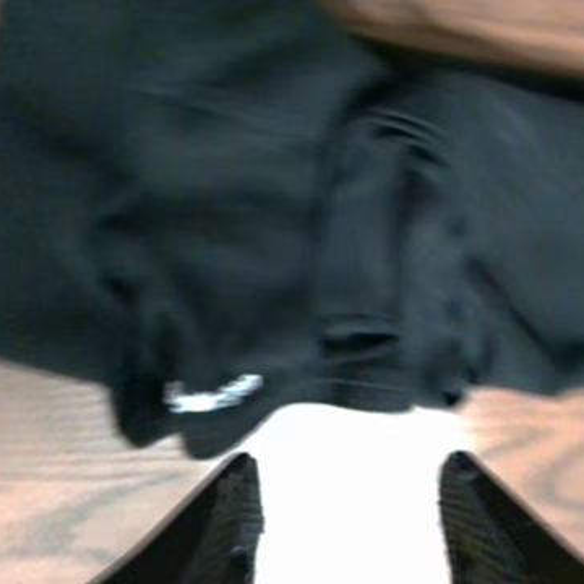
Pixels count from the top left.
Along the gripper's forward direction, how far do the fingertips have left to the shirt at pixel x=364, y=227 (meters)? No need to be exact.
0.18 m forward.
